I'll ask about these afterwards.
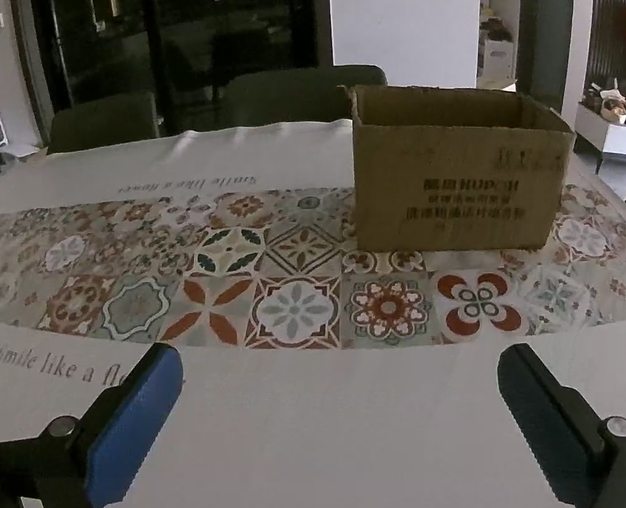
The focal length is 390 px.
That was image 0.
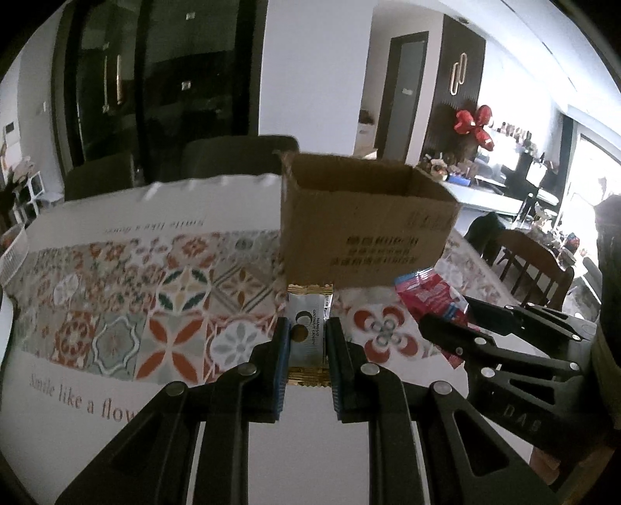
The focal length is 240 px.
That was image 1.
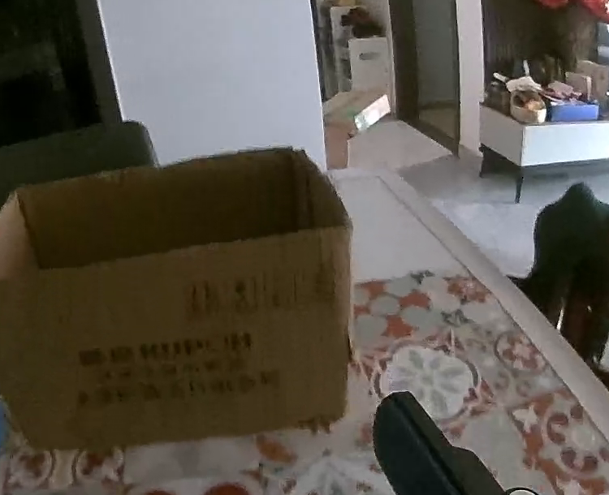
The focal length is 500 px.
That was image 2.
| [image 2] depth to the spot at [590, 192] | 0.46 meters |
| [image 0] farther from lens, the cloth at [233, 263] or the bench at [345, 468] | The cloth |
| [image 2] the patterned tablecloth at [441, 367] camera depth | 0.37 meters |
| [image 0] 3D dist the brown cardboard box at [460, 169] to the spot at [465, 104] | 0.15 meters |
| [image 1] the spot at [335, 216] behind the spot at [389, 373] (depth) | 0.18 meters |
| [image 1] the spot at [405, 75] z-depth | 2.27 meters |
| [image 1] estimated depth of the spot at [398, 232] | 0.28 meters |
